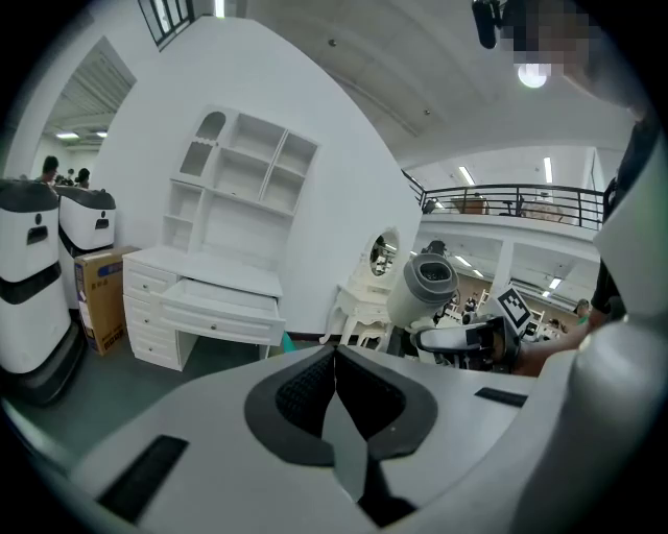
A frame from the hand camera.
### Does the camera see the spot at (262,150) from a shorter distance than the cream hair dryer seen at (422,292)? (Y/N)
N

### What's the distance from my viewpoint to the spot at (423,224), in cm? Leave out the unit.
442.4

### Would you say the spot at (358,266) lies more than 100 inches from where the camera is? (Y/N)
N

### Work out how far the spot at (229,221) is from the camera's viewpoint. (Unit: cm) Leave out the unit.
118.1

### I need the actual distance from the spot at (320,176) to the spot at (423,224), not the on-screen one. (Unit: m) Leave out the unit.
4.228

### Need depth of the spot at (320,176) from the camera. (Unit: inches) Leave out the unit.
54.9

